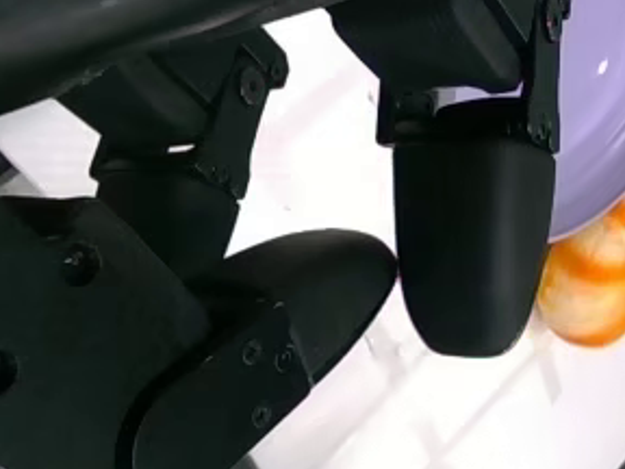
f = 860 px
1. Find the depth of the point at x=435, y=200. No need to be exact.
134 mm
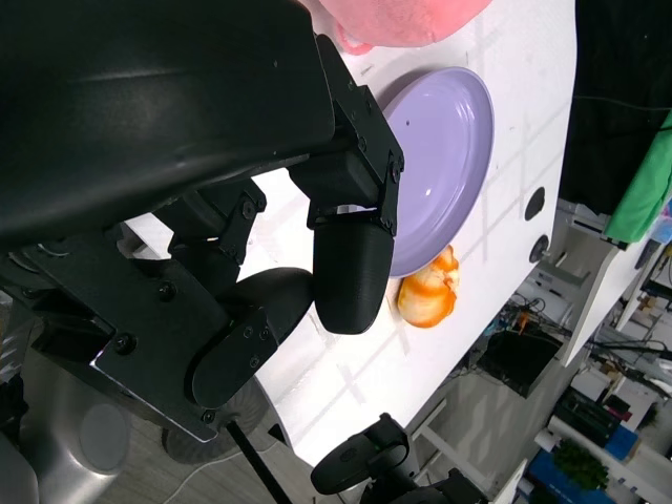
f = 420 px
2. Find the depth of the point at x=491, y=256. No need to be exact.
646 mm
